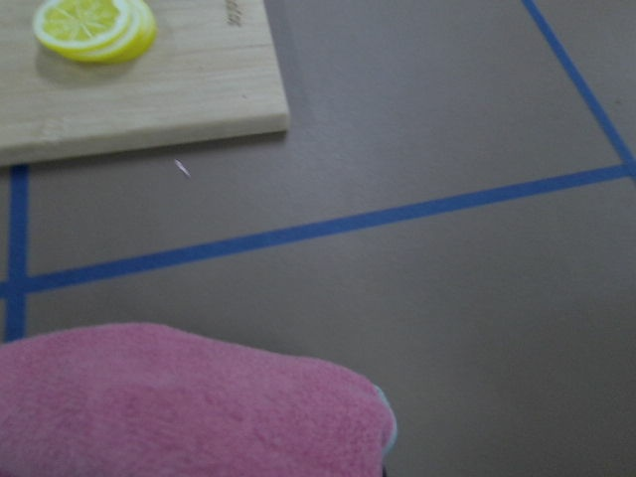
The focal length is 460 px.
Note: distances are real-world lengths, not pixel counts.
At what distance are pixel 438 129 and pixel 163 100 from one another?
0.184m

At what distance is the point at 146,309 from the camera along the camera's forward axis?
0.813 feet

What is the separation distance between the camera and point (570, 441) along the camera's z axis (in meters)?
0.235

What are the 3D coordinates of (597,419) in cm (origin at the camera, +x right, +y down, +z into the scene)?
(14.7, 9.6, 24.1)

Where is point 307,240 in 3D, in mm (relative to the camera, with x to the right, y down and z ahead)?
(-7, 2, 273)

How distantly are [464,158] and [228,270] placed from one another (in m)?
0.172

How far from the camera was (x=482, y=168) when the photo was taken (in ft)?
1.005

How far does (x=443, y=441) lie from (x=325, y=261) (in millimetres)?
113

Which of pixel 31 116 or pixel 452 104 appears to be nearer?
pixel 31 116

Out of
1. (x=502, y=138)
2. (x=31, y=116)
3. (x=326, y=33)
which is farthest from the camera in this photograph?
(x=326, y=33)

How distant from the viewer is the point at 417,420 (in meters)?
0.234

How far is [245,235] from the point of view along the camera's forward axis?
0.272m

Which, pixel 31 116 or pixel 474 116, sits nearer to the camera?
pixel 31 116

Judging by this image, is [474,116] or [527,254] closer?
[527,254]

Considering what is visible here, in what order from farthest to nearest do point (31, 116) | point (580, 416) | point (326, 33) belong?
point (326, 33)
point (31, 116)
point (580, 416)

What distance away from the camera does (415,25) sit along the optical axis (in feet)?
1.190

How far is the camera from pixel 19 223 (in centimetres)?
26.4

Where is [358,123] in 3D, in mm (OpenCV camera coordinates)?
(27, -78, 315)

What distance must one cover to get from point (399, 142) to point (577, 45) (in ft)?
0.610

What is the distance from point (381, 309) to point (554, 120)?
196mm

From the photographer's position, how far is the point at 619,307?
0.270 meters

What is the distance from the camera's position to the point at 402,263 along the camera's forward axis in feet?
0.890

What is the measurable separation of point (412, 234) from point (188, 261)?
0.440 feet
